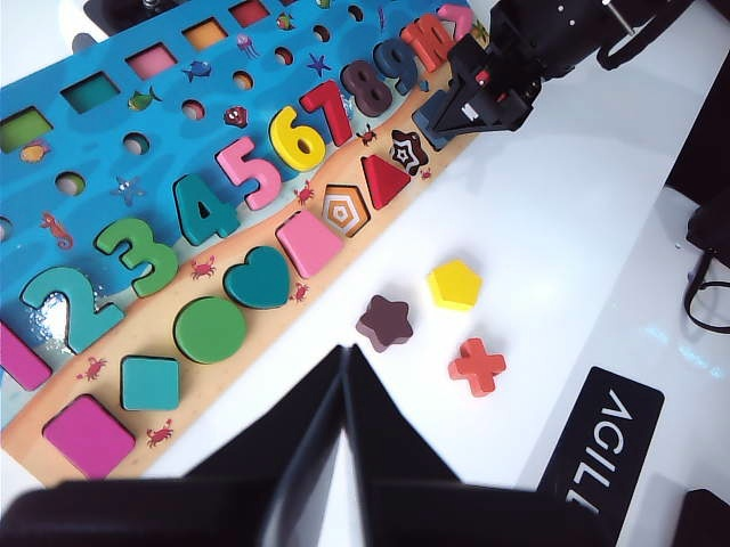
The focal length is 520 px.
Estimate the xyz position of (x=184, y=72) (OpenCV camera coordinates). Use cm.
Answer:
(-11.2, -11.9, 30.6)

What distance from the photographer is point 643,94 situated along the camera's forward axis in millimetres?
541

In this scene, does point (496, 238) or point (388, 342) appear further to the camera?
point (496, 238)

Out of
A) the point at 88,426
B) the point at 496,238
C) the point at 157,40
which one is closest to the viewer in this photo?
the point at 88,426

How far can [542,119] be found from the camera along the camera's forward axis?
0.468 metres

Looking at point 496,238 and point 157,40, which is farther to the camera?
point 496,238

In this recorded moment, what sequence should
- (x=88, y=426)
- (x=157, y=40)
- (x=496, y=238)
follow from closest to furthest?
(x=88, y=426) < (x=157, y=40) < (x=496, y=238)

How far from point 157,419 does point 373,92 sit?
0.257m

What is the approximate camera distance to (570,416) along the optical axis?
1.223 feet

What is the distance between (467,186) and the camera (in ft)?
1.312

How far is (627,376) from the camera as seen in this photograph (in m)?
0.403

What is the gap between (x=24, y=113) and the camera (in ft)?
0.872

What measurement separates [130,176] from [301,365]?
14.0 cm

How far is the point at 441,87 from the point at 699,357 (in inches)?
12.24

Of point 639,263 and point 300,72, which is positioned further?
point 639,263

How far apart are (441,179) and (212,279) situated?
0.628 feet

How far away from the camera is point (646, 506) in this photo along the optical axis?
0.361 metres

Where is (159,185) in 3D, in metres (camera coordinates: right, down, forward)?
(-0.121, -0.050, 0.291)

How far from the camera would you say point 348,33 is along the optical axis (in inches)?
14.57

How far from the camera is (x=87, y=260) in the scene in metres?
0.266

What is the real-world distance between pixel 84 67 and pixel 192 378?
0.590 feet

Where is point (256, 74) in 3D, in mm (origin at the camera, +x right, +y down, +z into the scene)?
(-75, -127, 329)

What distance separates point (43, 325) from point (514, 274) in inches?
11.36
